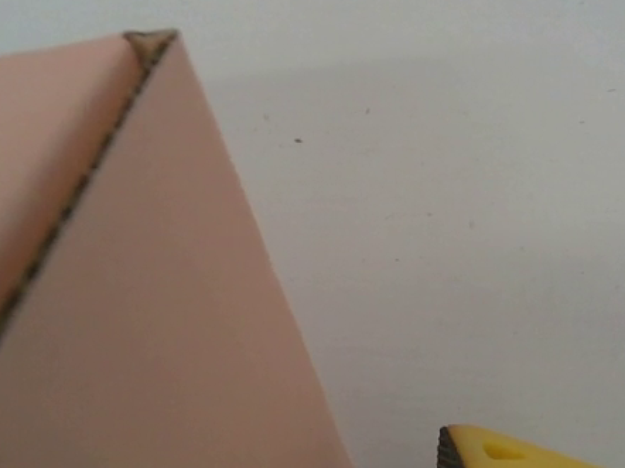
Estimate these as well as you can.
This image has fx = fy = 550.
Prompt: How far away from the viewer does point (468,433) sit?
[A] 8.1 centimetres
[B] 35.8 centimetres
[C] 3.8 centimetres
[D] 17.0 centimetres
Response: [A]

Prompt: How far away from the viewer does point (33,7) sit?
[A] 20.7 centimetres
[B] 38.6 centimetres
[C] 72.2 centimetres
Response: [A]

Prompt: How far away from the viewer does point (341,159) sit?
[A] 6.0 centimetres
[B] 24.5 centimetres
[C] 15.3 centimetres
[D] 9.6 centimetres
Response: [C]

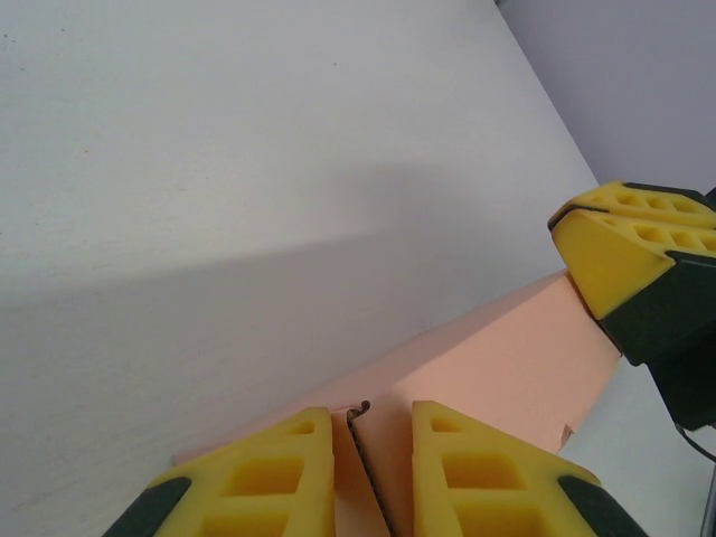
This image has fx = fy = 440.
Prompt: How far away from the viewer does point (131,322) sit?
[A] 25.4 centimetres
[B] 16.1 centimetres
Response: [B]

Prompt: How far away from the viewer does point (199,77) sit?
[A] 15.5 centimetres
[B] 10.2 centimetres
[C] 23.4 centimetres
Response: [C]

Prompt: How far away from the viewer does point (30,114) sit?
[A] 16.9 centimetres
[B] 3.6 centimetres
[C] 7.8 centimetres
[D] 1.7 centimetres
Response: [A]

